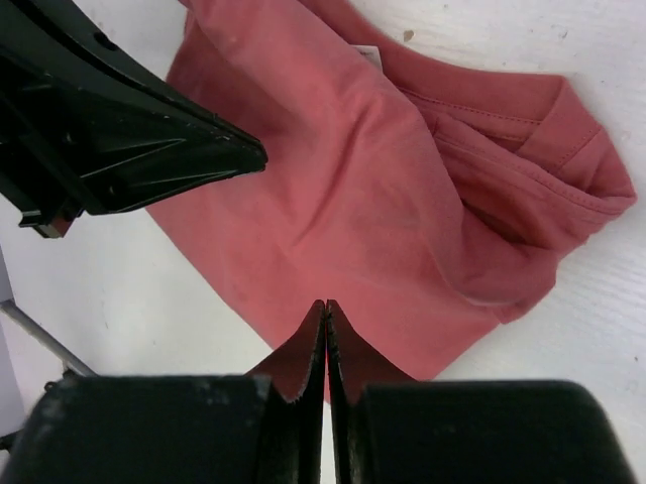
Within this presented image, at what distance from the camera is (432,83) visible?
194 mm

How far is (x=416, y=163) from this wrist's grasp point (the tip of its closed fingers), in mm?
65

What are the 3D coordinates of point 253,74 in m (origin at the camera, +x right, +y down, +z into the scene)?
(-0.037, -0.084, 0.191)

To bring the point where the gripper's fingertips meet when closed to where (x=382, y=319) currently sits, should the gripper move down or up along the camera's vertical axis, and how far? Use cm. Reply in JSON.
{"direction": "down", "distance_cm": 2.2}

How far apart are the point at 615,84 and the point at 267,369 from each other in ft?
0.589

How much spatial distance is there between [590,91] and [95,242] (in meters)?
0.461

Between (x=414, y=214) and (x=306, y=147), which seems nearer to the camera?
(x=414, y=214)

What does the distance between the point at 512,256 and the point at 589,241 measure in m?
0.048

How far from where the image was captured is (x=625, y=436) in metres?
0.208

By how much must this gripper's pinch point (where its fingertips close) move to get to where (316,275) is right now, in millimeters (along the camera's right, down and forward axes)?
(-7, -2, 86)

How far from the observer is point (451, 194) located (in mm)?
160

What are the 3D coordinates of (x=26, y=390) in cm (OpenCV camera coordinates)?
(-57.9, 27.1, 74.5)

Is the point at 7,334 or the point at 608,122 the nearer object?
the point at 608,122

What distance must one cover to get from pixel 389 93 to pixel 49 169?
147mm

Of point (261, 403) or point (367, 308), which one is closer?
point (261, 403)

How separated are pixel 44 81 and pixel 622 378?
0.939 feet

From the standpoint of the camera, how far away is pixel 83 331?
21.14 inches

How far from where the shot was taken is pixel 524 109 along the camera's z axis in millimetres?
178

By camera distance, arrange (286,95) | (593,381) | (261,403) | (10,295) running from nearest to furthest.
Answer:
(261,403)
(286,95)
(593,381)
(10,295)

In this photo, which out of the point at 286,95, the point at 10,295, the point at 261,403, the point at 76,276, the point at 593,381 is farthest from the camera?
the point at 10,295

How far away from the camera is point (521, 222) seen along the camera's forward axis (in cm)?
17.3

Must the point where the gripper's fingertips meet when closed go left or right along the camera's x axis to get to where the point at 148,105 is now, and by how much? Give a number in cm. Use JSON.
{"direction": "left", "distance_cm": 7.3}

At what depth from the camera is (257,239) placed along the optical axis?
9.73 inches

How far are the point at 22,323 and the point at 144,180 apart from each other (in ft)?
2.077

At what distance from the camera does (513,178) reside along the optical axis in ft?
0.547

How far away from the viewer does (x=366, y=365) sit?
0.271ft

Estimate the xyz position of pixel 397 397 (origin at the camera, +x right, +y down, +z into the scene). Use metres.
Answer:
(0.005, 0.012, 0.033)
